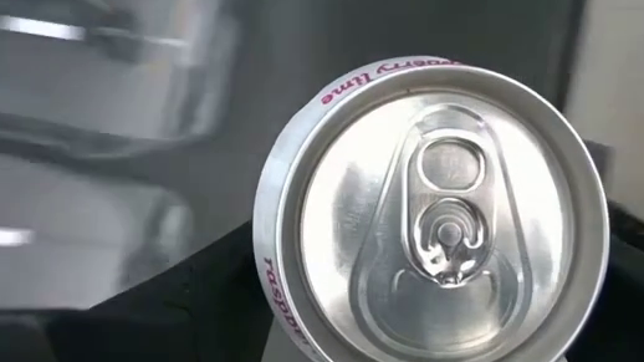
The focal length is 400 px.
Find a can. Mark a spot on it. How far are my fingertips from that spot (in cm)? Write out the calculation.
Where the fingertips would meet: at (408, 232), depth ≈ 11.0 cm
Can: at (430, 225), depth ≈ 6.4 cm
Ahead = object depth - fingertip depth = 6.4 - 11.0 = -4.6 cm
Right of the fingertips ≈ -0.1 cm
Down from the fingertips ≈ -0.9 cm
Distance = √(ahead² + right² + down²) = √((-4.6)² + (-0.1)² + (-0.9)²) = 4.7 cm
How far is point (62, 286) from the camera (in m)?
0.257
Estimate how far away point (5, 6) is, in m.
0.255
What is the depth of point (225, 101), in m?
0.270
